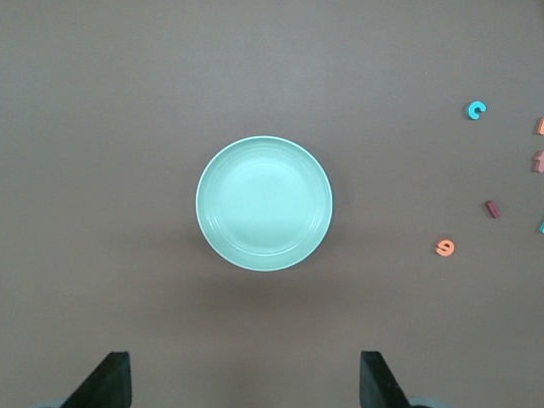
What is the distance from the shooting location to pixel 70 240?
59.4 cm

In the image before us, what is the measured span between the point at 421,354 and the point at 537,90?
1.426ft

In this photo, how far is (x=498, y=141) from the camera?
57.0cm

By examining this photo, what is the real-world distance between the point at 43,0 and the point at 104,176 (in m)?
0.26

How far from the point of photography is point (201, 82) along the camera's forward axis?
1.830ft

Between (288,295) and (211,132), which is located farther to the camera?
(288,295)

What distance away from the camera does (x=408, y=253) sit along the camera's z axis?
59.6 cm

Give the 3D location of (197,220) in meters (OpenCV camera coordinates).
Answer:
(-0.113, 0.025, 0.589)

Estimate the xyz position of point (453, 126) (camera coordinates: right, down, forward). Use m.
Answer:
(0.263, -0.112, 0.567)

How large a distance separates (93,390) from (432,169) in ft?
1.82

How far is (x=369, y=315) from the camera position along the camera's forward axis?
61.1 cm

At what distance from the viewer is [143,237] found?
0.59m

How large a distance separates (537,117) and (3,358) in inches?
35.83

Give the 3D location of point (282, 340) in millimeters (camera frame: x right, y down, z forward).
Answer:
(17, 219, 618)

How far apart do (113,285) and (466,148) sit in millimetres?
574

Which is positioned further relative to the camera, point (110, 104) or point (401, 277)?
point (401, 277)

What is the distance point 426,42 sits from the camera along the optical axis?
0.55m

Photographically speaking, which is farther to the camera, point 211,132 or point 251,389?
point 251,389

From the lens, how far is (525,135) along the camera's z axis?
1.865ft

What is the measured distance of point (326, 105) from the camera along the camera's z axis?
0.56m

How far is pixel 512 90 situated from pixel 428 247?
0.837 ft
